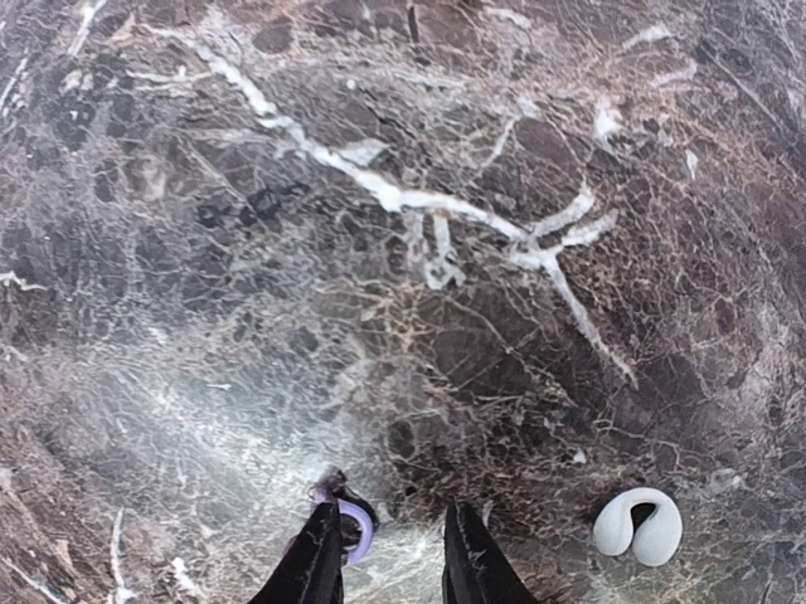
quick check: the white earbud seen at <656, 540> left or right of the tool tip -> Hmm, right.
